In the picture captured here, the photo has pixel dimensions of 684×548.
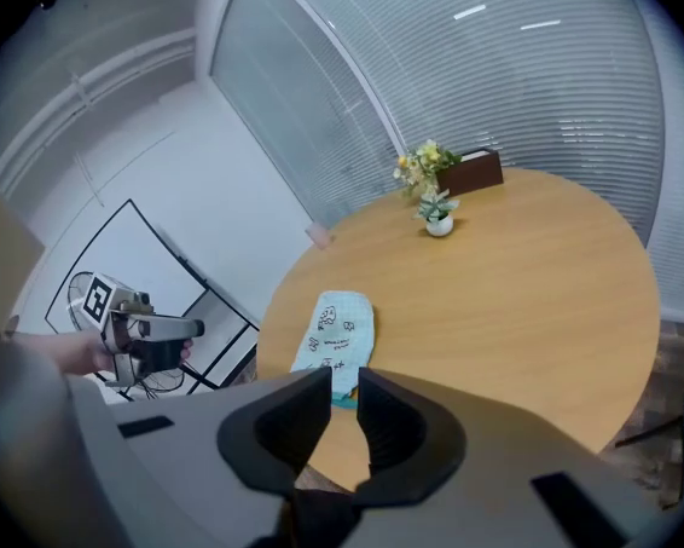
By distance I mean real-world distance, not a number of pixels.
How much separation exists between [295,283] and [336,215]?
1069mm

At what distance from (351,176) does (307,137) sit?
0.413 m

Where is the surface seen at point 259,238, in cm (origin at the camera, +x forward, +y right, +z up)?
(171.9, -81.7, 35.0)

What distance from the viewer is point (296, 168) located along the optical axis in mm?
1404

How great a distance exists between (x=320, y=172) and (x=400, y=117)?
0.733 metres

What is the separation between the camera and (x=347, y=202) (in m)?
1.351

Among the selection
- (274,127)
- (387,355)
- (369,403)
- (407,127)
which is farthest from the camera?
(274,127)

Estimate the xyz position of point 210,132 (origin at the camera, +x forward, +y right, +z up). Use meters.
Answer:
(1.296, -1.259, 1.366)

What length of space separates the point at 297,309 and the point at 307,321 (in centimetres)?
8.0

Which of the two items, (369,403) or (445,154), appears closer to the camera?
(369,403)

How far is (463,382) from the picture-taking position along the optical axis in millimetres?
172

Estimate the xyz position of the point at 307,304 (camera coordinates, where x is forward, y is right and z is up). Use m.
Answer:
(0.489, -0.094, -0.082)

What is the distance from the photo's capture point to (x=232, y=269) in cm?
160.5

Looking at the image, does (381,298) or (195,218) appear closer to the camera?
(381,298)

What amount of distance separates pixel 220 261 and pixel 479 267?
1.864 meters

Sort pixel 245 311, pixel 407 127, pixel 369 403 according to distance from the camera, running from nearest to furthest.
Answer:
1. pixel 369 403
2. pixel 407 127
3. pixel 245 311

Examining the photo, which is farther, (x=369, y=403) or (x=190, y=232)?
(x=190, y=232)

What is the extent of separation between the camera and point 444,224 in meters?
0.366

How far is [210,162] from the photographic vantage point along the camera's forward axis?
4.465ft

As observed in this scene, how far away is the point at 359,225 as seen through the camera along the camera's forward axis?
735 millimetres

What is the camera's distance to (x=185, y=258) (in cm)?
135.3

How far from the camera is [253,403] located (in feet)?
0.196

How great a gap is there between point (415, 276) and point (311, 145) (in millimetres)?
1246
